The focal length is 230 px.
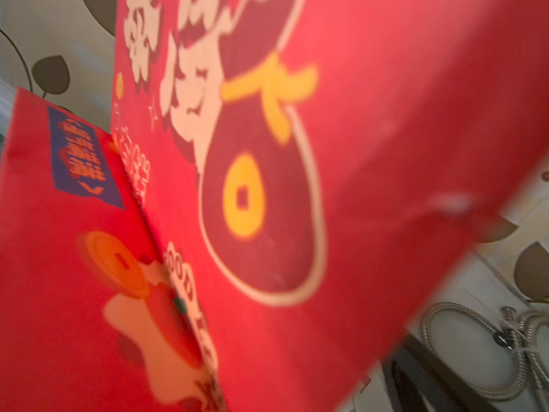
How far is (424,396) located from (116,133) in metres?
0.201

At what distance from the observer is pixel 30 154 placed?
0.311ft

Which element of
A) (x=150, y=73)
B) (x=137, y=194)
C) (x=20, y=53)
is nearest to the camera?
(x=150, y=73)

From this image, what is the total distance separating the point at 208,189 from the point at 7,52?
80.2 centimetres

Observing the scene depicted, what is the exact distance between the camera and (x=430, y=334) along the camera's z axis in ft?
1.241

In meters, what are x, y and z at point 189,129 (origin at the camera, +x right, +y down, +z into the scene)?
(-0.027, -0.023, 0.072)

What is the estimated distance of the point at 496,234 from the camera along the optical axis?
48.7 cm

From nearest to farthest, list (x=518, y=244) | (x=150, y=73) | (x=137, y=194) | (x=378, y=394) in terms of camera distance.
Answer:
(x=150, y=73) < (x=137, y=194) < (x=378, y=394) < (x=518, y=244)

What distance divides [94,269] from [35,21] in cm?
73.2

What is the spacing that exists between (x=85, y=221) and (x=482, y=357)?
52.2cm

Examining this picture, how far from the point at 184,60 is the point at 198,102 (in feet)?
0.054

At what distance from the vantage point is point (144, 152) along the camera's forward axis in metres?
0.109

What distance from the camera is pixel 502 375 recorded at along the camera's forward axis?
0.353 m

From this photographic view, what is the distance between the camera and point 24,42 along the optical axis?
1.613ft

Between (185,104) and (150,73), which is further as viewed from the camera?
(150,73)

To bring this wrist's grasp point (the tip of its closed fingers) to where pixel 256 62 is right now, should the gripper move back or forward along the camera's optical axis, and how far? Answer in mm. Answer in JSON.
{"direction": "back", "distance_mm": 46}

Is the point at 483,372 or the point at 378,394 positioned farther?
the point at 483,372

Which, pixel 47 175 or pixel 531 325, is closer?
pixel 47 175

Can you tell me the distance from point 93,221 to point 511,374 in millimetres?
541

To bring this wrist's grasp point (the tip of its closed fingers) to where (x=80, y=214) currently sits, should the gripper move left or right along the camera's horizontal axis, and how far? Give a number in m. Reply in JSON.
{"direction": "left", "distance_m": 0.073}

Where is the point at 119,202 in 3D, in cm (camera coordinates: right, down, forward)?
(-7.7, -0.2, 11.1)

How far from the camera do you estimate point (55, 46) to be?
51.0 centimetres

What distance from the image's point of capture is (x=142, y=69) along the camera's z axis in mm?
105

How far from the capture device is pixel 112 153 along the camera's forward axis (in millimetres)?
145

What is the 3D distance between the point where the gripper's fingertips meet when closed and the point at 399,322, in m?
0.066

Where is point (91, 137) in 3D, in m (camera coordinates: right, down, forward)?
(-0.120, -0.042, 0.144)

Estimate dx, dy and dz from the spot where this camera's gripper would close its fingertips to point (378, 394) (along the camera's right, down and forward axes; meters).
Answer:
(0.136, 0.176, 0.210)
